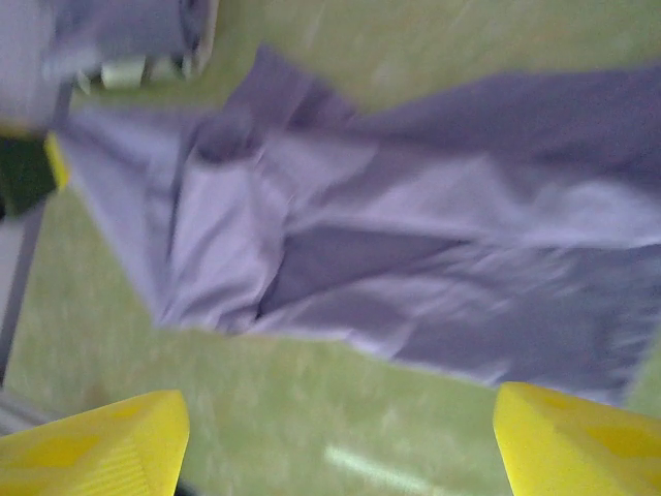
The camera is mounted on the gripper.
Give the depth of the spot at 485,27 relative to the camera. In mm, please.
Depth: 321 mm.
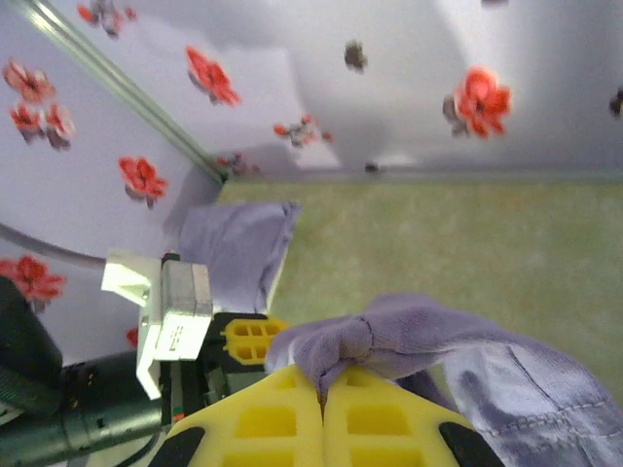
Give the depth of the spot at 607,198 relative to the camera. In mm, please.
Depth: 470 mm.
